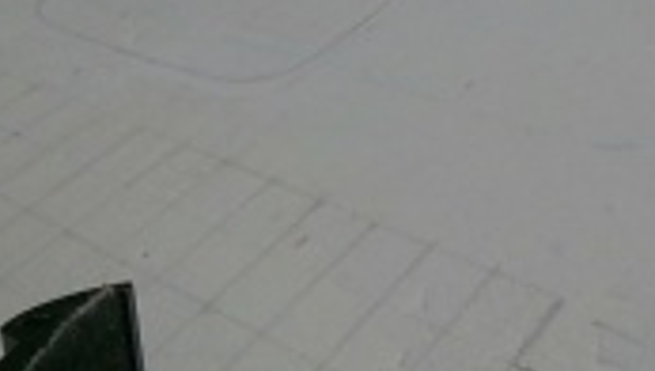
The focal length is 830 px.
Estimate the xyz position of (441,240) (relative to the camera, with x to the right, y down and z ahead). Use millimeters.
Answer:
(31, 15, 222)

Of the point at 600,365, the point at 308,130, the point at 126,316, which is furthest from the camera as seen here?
the point at 308,130

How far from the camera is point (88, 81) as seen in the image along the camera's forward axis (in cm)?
31.8

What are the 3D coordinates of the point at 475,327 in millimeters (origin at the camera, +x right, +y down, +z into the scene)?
(36, 35, 197)

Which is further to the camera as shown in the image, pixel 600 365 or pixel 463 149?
pixel 463 149

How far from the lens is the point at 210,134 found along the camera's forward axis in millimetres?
279

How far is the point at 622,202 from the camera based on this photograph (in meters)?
0.224

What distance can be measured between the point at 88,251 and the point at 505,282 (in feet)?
0.388

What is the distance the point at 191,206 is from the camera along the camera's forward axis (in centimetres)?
25.1

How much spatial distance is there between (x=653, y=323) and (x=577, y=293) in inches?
0.79

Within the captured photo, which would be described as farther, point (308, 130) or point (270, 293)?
point (308, 130)

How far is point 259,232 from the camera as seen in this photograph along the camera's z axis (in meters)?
0.237

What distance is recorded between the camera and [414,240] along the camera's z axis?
22.4 centimetres

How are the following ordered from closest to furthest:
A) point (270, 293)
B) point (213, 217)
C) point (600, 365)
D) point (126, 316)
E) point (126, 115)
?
point (126, 316) < point (600, 365) < point (270, 293) < point (213, 217) < point (126, 115)

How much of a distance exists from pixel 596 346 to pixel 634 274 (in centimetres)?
2.7

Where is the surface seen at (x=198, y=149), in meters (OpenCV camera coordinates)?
(-0.040, -0.011, 0.273)

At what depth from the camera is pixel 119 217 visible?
251mm

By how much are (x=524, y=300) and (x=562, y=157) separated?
6.0 cm

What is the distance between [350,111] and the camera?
27.7 centimetres

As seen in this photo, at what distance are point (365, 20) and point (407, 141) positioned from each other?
3.19 inches

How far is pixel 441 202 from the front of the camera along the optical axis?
0.235 m

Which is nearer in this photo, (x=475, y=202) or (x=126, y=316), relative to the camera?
(x=126, y=316)
